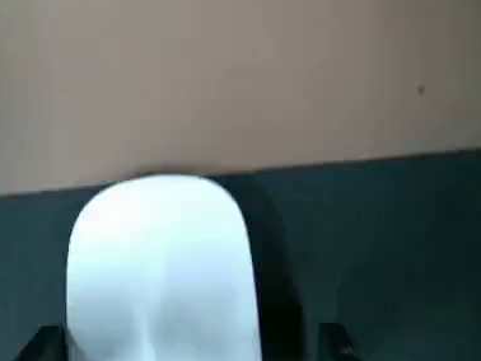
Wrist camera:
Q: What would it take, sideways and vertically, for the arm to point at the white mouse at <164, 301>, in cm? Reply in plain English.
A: 0.8 centimeters left and 1.6 centimeters up.
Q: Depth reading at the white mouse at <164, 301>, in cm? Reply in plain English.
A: 14.3 centimeters, roughly.
